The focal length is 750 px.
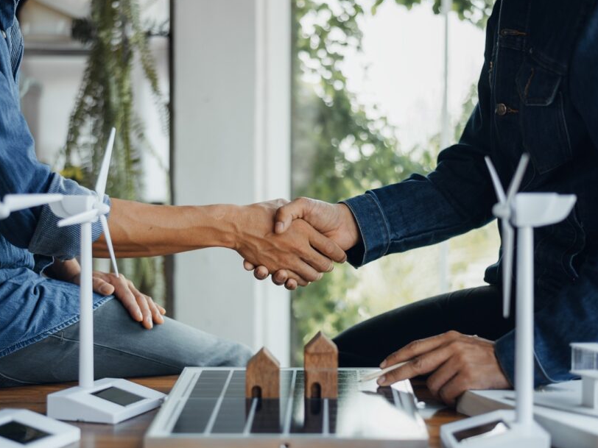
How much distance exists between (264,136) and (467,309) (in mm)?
1447

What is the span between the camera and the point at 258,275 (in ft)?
6.71

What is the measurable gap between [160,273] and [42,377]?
1.48 metres

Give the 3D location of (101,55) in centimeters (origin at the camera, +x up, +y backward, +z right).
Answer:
(65, -284, -75)

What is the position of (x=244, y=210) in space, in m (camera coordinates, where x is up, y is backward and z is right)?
(0.04, -1.95, -0.14)

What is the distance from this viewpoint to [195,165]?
9.96ft

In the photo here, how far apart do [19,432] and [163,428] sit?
199 mm

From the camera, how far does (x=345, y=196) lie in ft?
11.7

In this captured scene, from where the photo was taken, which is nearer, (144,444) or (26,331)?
(144,444)

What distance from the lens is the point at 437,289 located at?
347 cm

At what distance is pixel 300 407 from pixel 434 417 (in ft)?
0.78

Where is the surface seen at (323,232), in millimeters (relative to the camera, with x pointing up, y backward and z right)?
(-22, -1998, 66)

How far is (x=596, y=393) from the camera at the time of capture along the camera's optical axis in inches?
43.7

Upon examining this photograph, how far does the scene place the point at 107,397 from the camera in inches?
48.2

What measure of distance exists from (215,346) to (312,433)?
833mm

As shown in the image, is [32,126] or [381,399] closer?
[381,399]

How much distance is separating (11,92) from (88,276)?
47 cm

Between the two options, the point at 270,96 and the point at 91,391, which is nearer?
the point at 91,391

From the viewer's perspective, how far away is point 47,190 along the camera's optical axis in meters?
1.40

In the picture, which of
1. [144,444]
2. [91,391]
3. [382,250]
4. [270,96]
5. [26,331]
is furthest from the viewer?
[270,96]

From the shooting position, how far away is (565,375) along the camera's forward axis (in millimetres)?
1273

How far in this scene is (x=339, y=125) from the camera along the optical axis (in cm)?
355

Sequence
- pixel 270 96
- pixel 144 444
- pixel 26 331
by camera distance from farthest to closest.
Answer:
pixel 270 96, pixel 26 331, pixel 144 444
